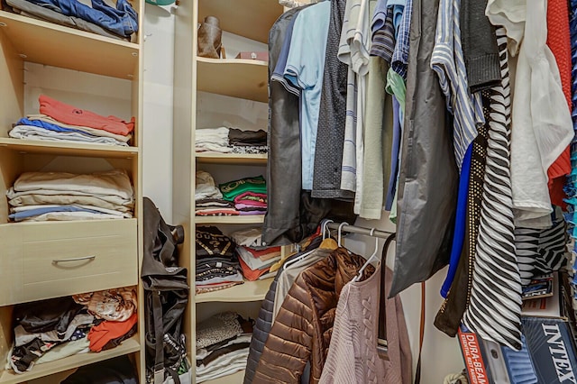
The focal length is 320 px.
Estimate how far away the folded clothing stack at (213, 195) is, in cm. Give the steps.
Edges: (205, 171), (205, 216)
Physical size ~ 18.8 cm
Size in the image = 216 - 171 = 45 px
Distance = focal length * physical size / size in the image = 320 * 18.8 / 45 = 133.7 cm
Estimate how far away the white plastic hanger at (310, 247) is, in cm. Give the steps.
Edges: (331, 219), (282, 269)
Physical size ~ 23.5 cm
Size in the image = sqrt((331 - 282)**2 + (269 - 219)**2) = 70 px
Distance = focal length * physical size / size in the image = 320 * 23.5 / 70 = 107.4 cm
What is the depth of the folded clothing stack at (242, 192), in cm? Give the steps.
Edges: (219, 189), (267, 189)
Physical size ~ 20.8 cm
Size in the image = 267 - 219 = 48 px
Distance = focal length * physical size / size in the image = 320 * 20.8 / 48 = 138.7 cm
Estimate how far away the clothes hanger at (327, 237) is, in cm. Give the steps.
Edges: (329, 219), (328, 249)
Physical size ~ 10.3 cm
Size in the image = sqrt((329 - 328)**2 + (249 - 219)**2) = 30 px
Distance = focal length * physical size / size in the image = 320 * 10.3 / 30 = 109.9 cm
